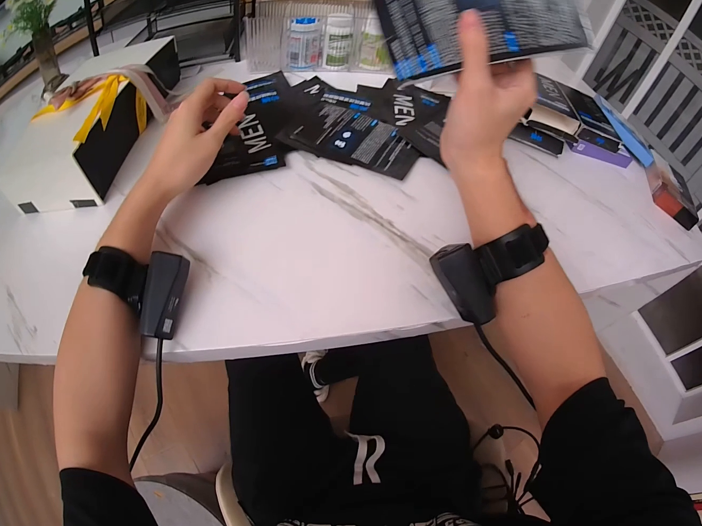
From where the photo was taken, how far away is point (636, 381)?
88.7cm

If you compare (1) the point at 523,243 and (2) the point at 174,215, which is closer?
(1) the point at 523,243

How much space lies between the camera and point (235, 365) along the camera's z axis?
1.816ft

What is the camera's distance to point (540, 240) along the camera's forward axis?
0.240 metres

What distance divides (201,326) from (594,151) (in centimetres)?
63.5

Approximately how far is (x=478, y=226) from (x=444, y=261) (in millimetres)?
44

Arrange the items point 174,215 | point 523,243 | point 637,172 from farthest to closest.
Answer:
point 637,172, point 174,215, point 523,243

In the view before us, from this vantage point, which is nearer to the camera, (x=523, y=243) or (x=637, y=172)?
(x=523, y=243)

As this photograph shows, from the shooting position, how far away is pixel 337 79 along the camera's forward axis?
0.457m

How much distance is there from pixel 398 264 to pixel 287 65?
388mm

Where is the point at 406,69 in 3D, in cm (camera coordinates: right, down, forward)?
(4.0, -16.2, 23.7)

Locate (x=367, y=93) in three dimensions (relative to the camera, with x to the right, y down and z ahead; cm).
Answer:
(1.7, -25.4, 44.4)

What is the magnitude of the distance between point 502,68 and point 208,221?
31.0 cm

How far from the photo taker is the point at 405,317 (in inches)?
11.11

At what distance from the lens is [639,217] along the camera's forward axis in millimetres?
386

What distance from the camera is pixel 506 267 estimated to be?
0.797ft

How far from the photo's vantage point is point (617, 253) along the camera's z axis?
0.332 metres

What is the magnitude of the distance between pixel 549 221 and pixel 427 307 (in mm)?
214

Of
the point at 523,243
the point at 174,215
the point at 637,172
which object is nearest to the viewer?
the point at 523,243

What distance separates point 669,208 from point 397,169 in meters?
0.548

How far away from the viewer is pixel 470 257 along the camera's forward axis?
249mm

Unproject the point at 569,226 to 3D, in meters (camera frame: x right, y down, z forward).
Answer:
(0.279, -0.049, 0.353)

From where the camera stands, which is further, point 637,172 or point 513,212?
point 637,172
